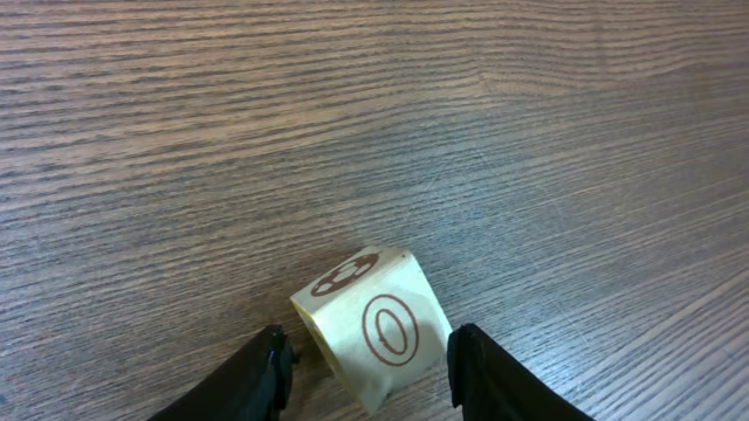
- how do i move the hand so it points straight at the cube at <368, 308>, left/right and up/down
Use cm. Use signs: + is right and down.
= [-0.1, -1.2]
